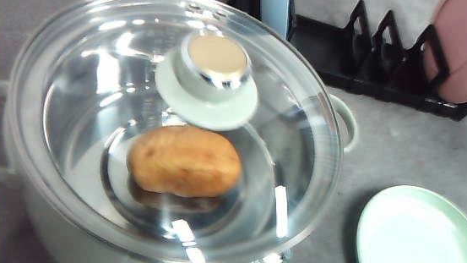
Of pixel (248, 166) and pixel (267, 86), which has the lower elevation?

Pixel (248, 166) is lower.

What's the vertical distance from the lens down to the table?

It's 37 cm up.

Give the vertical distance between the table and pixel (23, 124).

Its height is 13 cm.

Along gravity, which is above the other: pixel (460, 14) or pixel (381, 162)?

It's pixel (460, 14).

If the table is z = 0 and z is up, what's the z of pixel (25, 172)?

Its height is 13 cm.

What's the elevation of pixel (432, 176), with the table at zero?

Its height is 0 cm.

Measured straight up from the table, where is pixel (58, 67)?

Its height is 13 cm.

